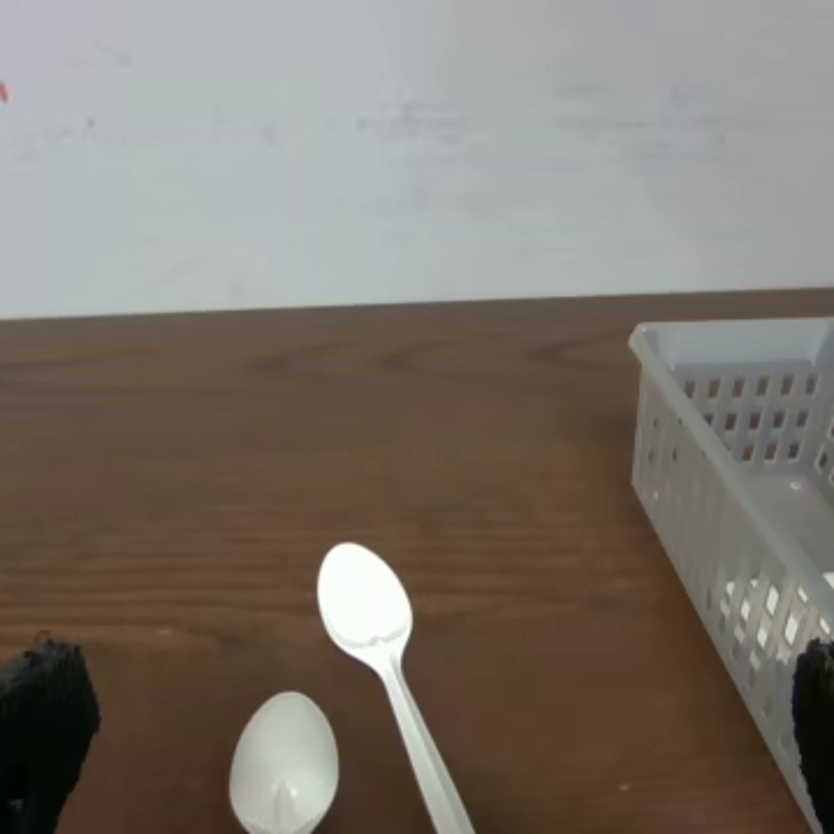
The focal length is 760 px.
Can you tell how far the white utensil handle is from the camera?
26.0 cm
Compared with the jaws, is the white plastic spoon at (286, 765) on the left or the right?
left
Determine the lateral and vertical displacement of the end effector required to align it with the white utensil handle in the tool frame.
right by 0.2 cm, then down by 15.7 cm
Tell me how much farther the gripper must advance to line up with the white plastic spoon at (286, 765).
11.1 cm
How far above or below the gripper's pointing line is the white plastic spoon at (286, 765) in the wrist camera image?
down by 15.1 cm
